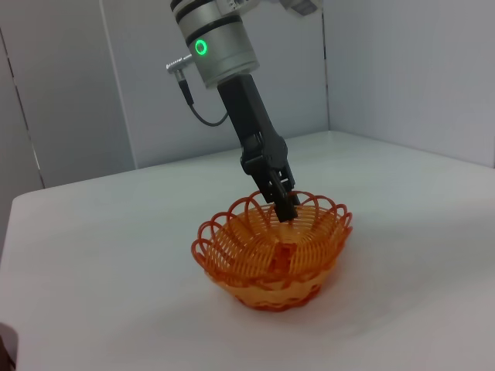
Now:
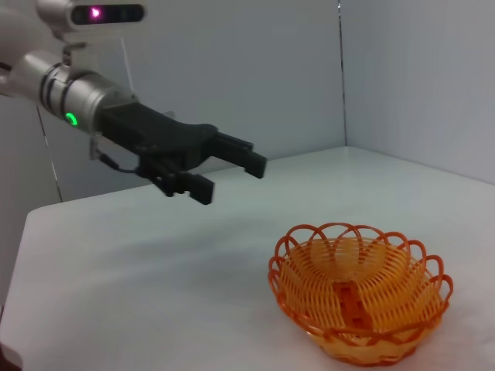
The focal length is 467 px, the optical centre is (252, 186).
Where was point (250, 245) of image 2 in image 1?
hidden
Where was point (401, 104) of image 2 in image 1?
[382, 88]
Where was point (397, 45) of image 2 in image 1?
[378, 29]
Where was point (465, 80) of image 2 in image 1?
[443, 63]
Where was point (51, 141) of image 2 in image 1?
[32, 129]
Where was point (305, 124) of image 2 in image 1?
[289, 108]
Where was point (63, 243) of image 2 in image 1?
[51, 226]
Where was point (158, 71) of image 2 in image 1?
[142, 56]
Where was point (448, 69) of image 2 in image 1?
[428, 53]
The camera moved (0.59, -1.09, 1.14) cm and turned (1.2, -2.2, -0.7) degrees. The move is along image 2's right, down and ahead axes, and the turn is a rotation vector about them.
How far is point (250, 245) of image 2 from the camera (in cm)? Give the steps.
In image 1: hidden, so can't triangulate
Depth ≈ 52.6 cm
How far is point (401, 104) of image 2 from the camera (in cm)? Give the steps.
In image 1: (382, 88)
Lens distortion: small
With the camera's turn undone = (382, 88) rotated by (-1.2, 2.2, 0.7) degrees = (402, 99)
Shift in y = 99 - 104 = -5 px, too small to triangulate
Depth ≈ 76.9 cm
